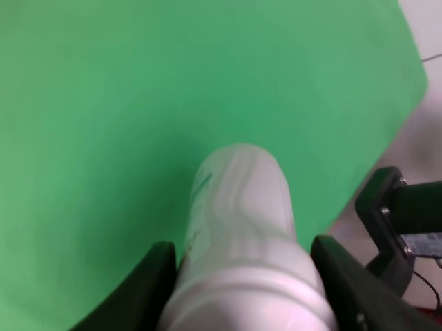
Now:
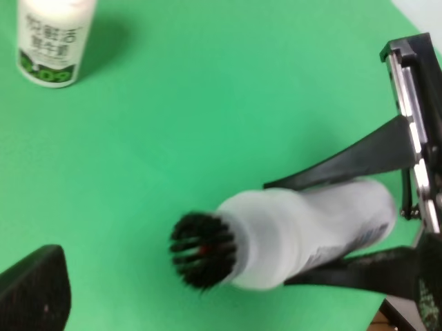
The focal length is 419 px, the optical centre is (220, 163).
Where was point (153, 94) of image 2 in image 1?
out of view
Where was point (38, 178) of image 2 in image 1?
[46, 49]
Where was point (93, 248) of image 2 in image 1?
[90, 129]
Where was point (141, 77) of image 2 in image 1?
out of view
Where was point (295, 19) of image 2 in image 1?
out of view
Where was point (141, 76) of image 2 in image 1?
out of view
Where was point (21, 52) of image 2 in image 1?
out of view
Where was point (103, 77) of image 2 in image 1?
out of view
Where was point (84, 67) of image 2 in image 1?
out of view
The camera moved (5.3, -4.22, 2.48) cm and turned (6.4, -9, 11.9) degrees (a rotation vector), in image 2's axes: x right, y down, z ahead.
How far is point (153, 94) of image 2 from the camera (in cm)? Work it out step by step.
Same point in image 1: out of view, so can't triangulate
Depth ≈ 42.6 cm
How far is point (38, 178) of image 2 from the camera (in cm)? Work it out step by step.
Same point in image 1: (46, 49)
Lens distortion: small
Corrected for the turn = (46, 49) rotated by (-6.4, 9, -11.9) degrees = (108, 131)
Parallax in x = 108 - 38 = 70 px
Pixels from centre = 108 - 220 = -112 px
Depth = (focal length × move right - pixels from centre × move ahead) / parallax = (419 × 5.3 - (-112) × 2.48) / 70 = (2220.7 - (-277.76)) / 70 = 2498.46 / 70 = 35.7 cm
